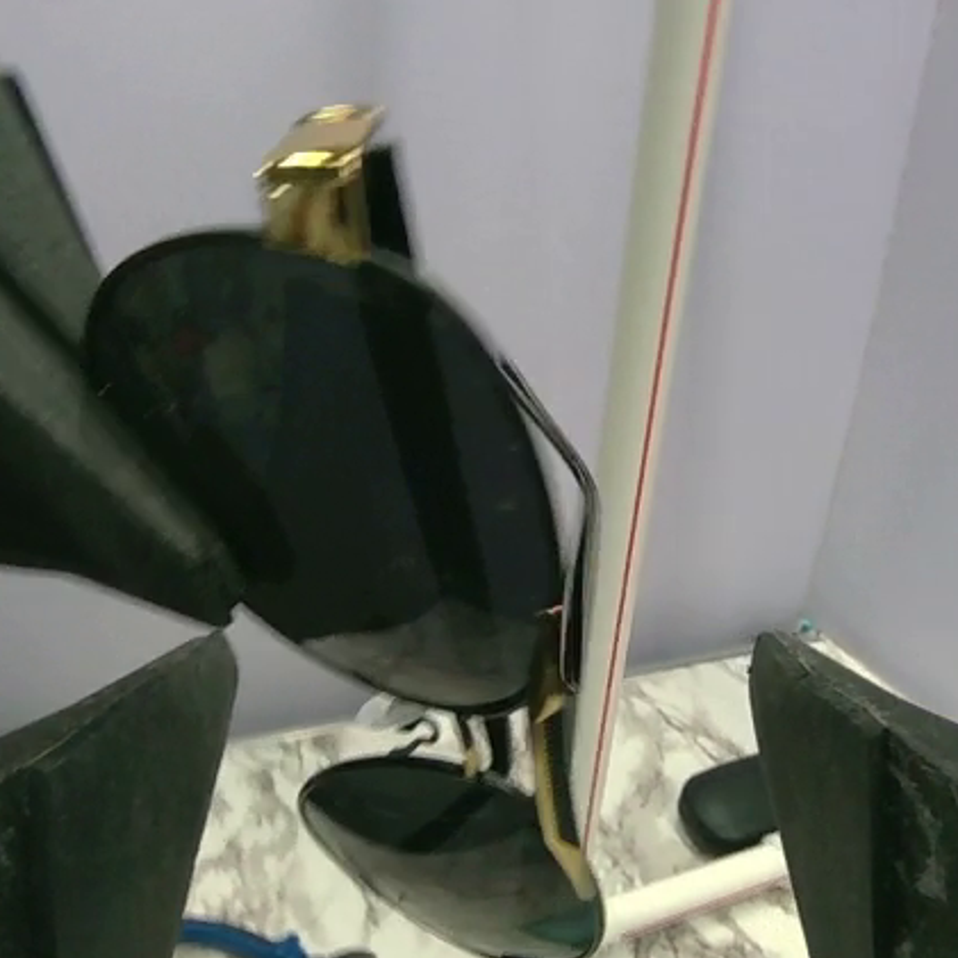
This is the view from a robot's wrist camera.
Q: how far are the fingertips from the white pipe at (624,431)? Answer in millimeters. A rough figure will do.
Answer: 213
